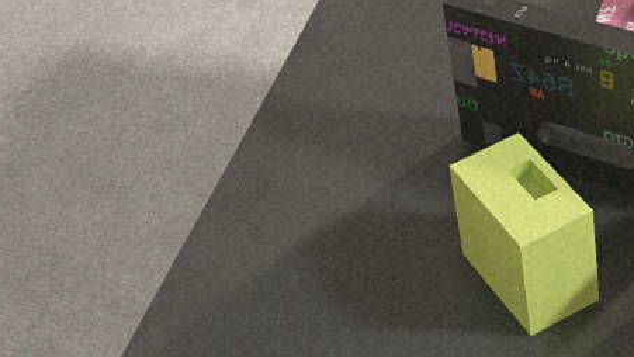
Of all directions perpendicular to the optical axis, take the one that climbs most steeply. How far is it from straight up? 43°.
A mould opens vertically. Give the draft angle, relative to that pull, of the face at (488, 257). 0°.
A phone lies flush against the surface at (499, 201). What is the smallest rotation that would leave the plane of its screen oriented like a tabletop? 0°.
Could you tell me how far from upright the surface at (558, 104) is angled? 0°.
